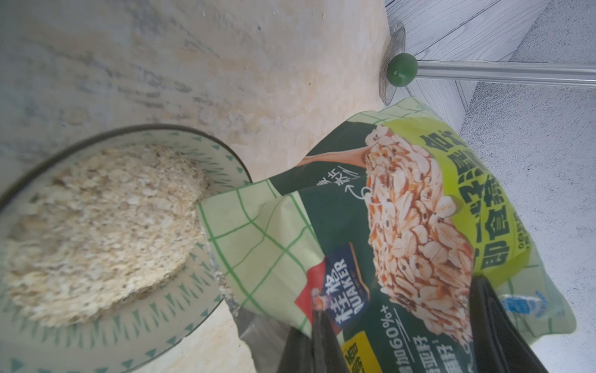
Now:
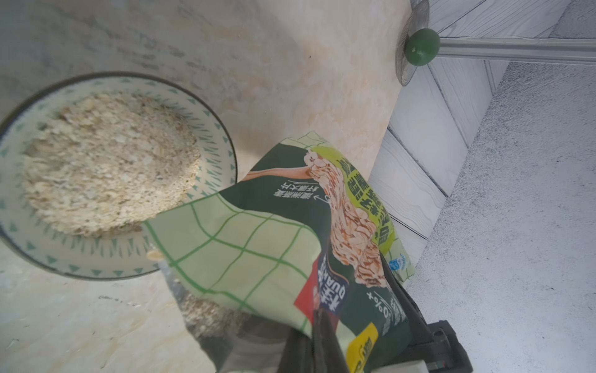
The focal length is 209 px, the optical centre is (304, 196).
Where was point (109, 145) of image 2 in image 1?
[119, 209]
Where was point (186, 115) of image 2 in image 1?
[203, 159]
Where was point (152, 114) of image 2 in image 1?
[168, 165]
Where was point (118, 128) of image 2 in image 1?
[130, 187]
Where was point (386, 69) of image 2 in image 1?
[371, 91]
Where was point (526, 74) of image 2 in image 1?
[493, 92]
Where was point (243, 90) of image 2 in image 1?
[249, 122]
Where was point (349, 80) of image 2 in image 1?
[342, 103]
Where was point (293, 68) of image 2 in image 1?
[295, 96]
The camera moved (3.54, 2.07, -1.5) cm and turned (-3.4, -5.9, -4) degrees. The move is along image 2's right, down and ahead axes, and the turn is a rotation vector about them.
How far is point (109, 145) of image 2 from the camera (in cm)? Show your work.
In image 1: (119, 209)
Lens distortion: small
With the camera's turn undone = (119, 209) rotated by (3.4, 5.9, 4) degrees = (154, 185)
Disparity in x = 154 - 109 = 45 px
Pixels from centre = 154 - 304 = -150 px
Depth = (focal length * move right - pixels from centre * move ahead) / disparity = (209 * 3.54 - (-150) * (-1.5)) / 45 = (739.86 - 225) / 45 = 514.86 / 45 = 11.4 cm
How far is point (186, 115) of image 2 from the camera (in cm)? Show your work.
In image 1: (203, 159)
Lens distortion: small
With the camera's turn undone = (203, 159) rotated by (3.4, 5.9, 4) degrees = (230, 142)
Disparity in x = 230 - 186 = 44 px
Pixels from centre = 230 - 304 = -74 px
Depth = (focal length * move right - pixels from centre * move ahead) / disparity = (209 * 3.54 - (-74) * (-1.5)) / 44 = (739.86 - 111) / 44 = 628.86 / 44 = 14.3 cm
